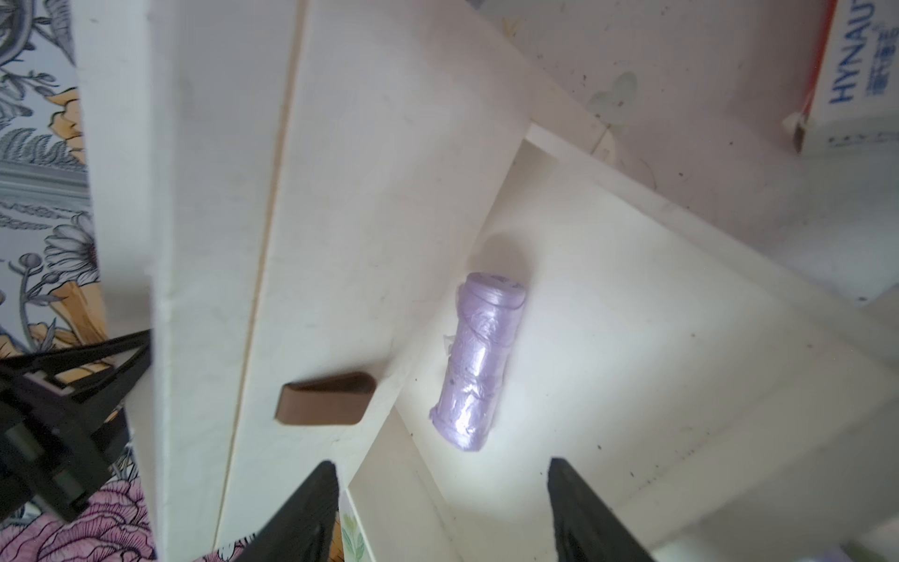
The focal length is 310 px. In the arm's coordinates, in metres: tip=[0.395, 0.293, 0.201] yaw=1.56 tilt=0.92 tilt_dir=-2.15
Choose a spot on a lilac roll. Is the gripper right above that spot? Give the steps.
Lilac roll: at (491, 297)
Going straight down, the gripper lands at: (600, 389)
Offset right in the image ≈ -0.041 m
Offset up in the image ≈ 0.047 m
Image right, in the arm's axes = (cos(yaw), sin(yaw)) = (cos(1.56), sin(1.56)) = (0.011, 1.000)
Image up, in the arm's axes = (-sin(yaw), cos(yaw)) = (-1.000, 0.011)
Move = offset right × image right + offset up × image up = -0.041 × (0.011, 1.000) + 0.047 × (-1.000, 0.011) = (-0.047, -0.040) m
Goal = tip + move = (0.395, 0.293) + (-0.047, -0.040) = (0.348, 0.253) m
Distance to move = √((-0.047)² + (-0.040)²) = 0.062 m
Lined up (within 0.02 m)? 0.062 ≥ 0.02, so no
